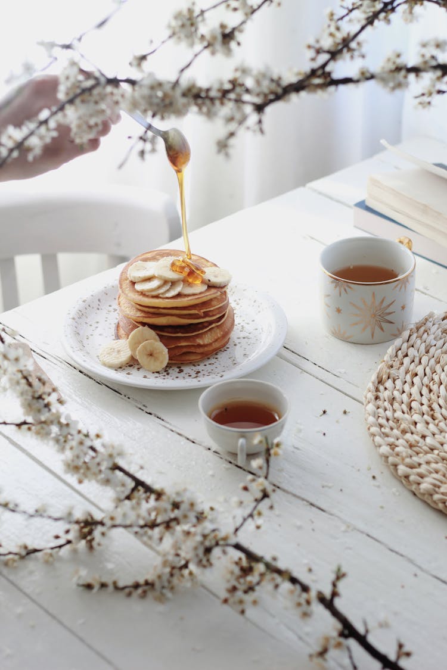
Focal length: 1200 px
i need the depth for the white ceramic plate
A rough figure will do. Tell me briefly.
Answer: Around 1.10 m.
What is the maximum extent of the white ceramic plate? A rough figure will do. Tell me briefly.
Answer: Looks like 0.21 m.
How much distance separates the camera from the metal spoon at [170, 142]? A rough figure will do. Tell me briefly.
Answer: It's about 1.08 m away.
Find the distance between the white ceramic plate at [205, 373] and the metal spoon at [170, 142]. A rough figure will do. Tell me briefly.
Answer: 0.21 m or so.
